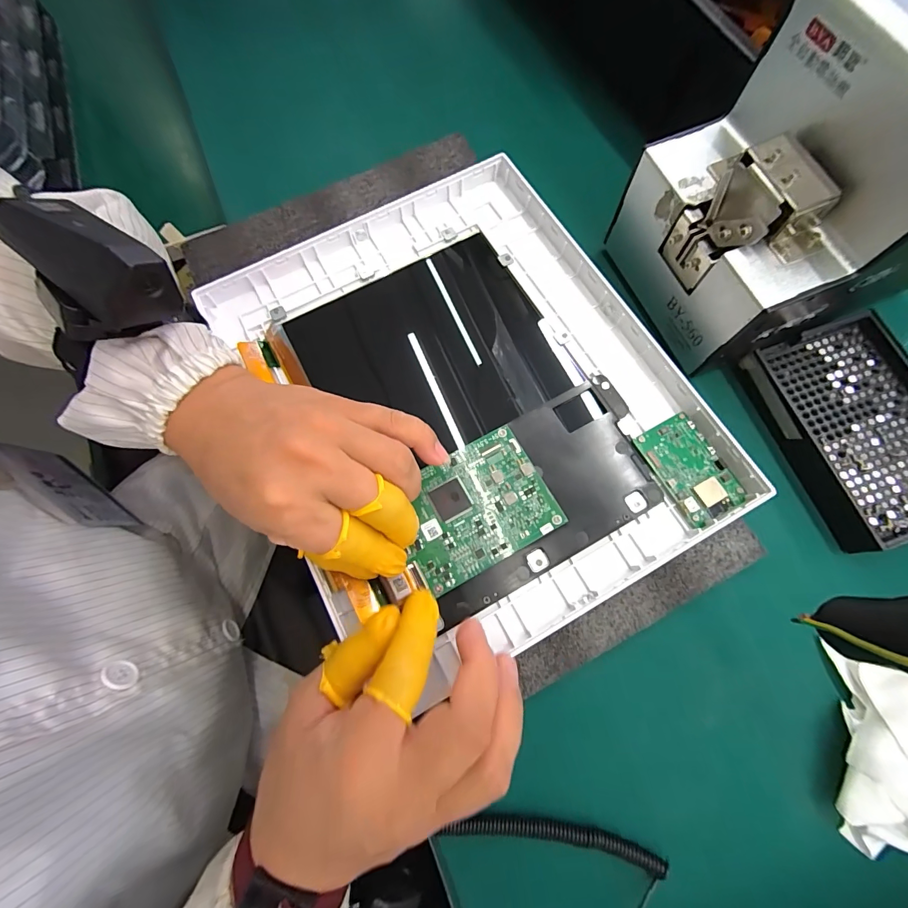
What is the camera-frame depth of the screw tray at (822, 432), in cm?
25.5
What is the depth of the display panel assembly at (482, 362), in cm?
26.6
